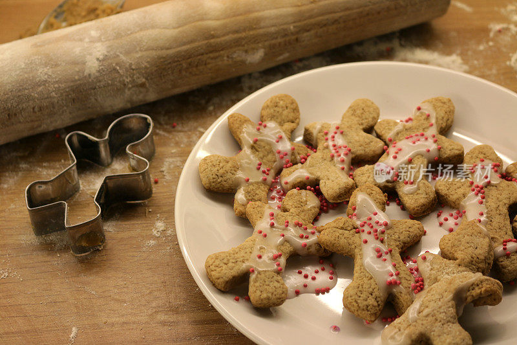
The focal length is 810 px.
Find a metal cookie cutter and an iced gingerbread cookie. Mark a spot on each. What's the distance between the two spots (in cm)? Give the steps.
Metal cookie cutter: pixel (108, 190), depth: about 39.6 cm
Iced gingerbread cookie: pixel (373, 252), depth: about 35.2 cm
Gap across the image: about 12.7 cm
Depth gap = 39.6 - 35.2 = 4.4 cm
Total distance = sqrt(gap across the image^2 + depth gap^2) = sqrt(12.7^2 + 4.4^2) = 13.4 cm
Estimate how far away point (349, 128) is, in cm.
40.2
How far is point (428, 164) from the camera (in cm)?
39.3
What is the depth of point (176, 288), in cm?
37.3
